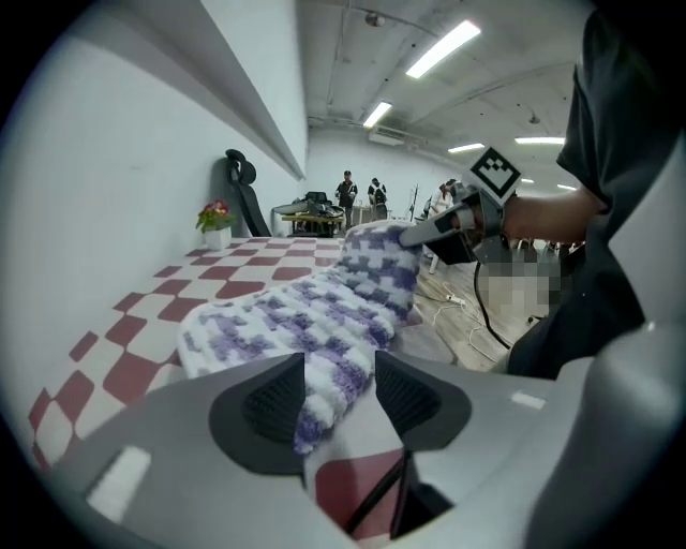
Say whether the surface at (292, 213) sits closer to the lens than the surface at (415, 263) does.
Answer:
Nope
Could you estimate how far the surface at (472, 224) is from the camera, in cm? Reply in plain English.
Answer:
In camera coordinates, the surface at (472, 224) has a depth of 17.0 centimeters.
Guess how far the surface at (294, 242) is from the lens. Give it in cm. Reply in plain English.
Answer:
The distance from the camera to the surface at (294, 242) is 57.2 centimeters.
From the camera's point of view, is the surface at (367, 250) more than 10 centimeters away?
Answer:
Yep
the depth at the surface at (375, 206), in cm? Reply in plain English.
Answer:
Relative to the camera, the surface at (375, 206) sits at a depth of 380.5 centimeters.
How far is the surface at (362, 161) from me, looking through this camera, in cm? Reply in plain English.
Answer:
The picture puts the surface at (362, 161) at a depth of 421.2 centimeters.
